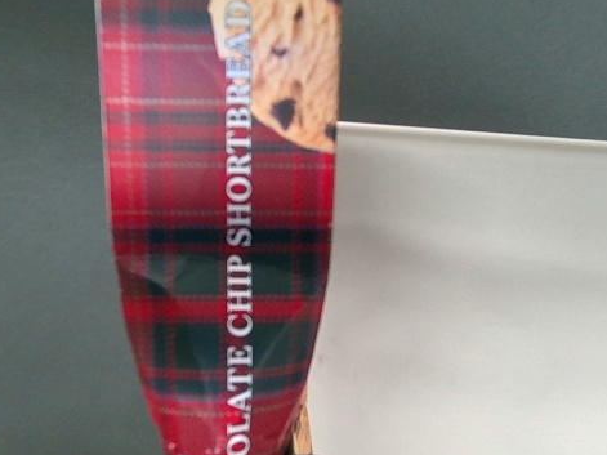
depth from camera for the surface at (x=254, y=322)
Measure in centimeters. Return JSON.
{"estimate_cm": 8}
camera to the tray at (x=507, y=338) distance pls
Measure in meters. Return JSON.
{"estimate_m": 0.29}
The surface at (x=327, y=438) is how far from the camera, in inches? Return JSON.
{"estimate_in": 11}
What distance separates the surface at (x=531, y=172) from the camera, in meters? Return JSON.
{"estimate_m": 0.29}
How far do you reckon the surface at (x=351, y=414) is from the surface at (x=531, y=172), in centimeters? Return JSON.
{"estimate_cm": 17}
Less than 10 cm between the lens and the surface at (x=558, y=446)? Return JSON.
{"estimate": false}
